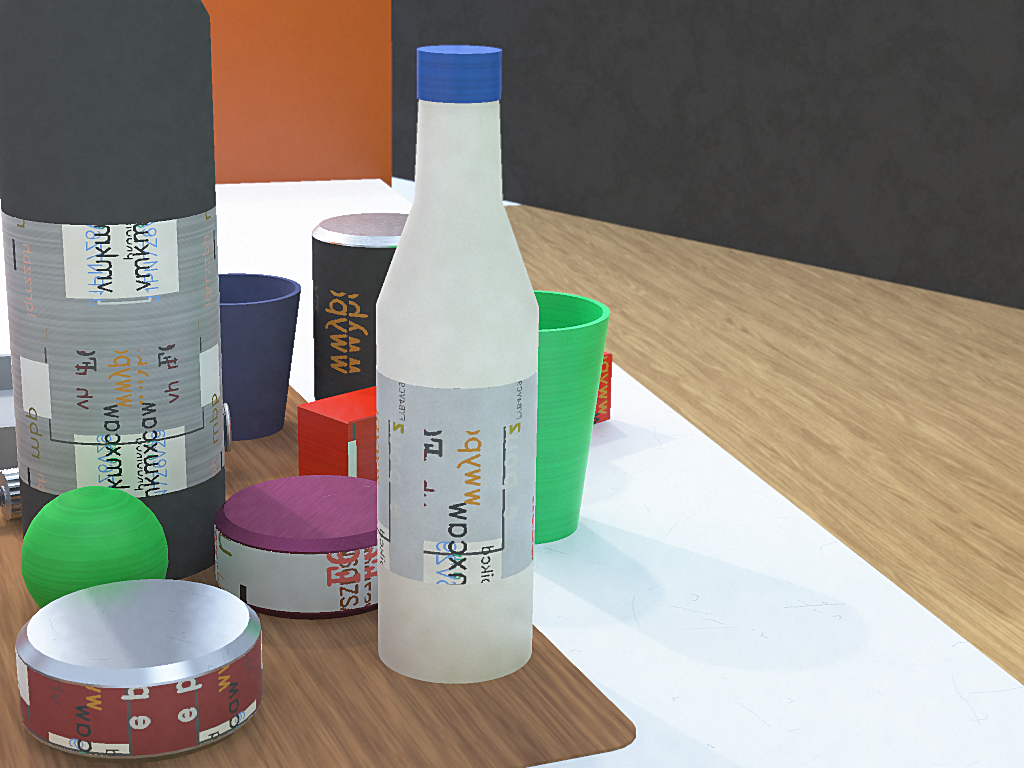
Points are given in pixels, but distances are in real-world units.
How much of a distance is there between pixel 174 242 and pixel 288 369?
0.234m

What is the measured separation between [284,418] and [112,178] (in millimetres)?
282

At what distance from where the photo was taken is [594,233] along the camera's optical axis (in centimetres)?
515.1

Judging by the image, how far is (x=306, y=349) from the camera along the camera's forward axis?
43.57 inches

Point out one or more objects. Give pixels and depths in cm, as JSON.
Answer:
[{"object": "can", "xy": [139, 670], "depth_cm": 58.0}, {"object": "bottle", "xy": [456, 397], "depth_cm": 62.0}]

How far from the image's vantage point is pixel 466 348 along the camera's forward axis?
0.615m

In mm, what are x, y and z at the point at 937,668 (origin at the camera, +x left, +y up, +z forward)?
(-164, -110, 673)

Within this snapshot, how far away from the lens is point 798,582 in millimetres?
753

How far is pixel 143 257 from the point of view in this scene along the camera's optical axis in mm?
697

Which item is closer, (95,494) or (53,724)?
(53,724)

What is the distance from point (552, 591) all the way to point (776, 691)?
123 millimetres

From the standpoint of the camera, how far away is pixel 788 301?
4.362 m

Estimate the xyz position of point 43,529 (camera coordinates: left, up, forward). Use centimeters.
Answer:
(18.0, -5.6, 66.9)

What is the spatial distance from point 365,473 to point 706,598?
0.195 metres

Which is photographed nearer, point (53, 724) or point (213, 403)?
point (53, 724)

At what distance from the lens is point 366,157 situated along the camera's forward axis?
1.714 metres

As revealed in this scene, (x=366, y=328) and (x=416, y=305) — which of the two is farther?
(x=366, y=328)

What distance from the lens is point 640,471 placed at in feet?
2.921
